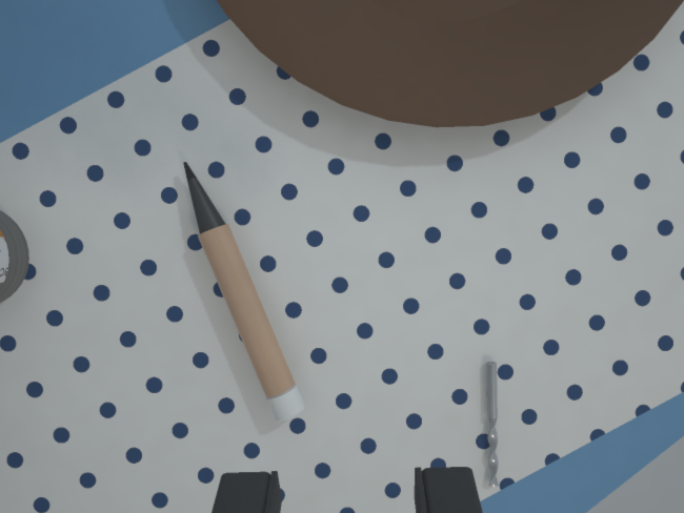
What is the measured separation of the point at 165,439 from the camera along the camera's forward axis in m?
0.25

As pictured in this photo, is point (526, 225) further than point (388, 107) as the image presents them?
Yes

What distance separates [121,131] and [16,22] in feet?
0.23

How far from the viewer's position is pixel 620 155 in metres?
0.24

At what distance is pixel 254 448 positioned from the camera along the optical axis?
250 mm

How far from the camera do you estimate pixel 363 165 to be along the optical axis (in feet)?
0.80

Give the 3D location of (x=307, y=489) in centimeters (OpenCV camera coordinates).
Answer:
(-1.7, 11.4, 25.2)

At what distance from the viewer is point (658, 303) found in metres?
0.25

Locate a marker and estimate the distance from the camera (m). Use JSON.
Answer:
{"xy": [244, 305], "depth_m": 0.231}

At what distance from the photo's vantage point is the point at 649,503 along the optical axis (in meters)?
1.01

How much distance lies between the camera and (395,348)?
24.8 cm

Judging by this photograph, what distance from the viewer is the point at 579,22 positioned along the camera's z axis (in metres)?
0.23

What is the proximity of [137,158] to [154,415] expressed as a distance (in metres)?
0.12

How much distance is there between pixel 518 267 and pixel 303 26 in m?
0.15

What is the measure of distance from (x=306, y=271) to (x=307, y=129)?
0.221ft

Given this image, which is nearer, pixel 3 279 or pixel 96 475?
pixel 3 279

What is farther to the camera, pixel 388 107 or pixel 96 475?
pixel 96 475

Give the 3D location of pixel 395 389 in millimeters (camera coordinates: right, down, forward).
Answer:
(26, 65, 249)
